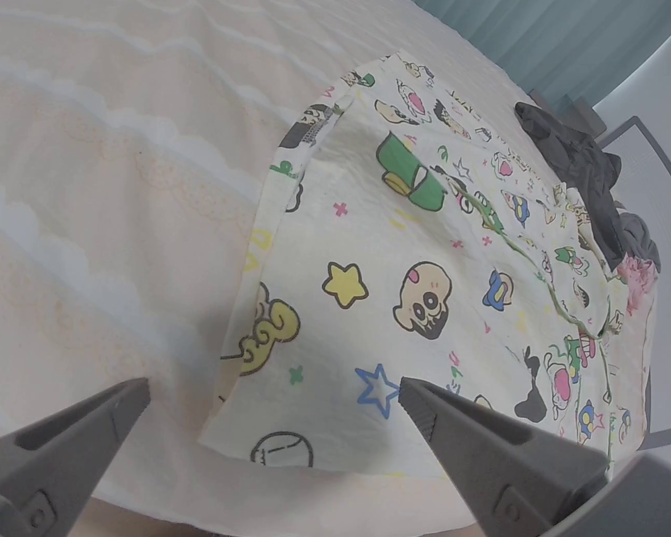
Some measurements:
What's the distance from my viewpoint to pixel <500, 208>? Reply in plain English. The range from the camera to pixel <500, 208> is 24.3 centimetres.
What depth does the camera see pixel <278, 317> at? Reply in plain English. Relative to the camera, pixel <278, 317> sits at a depth of 10.3 centimetres.
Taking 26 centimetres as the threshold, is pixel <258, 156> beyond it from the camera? no
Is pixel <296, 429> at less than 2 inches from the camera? no
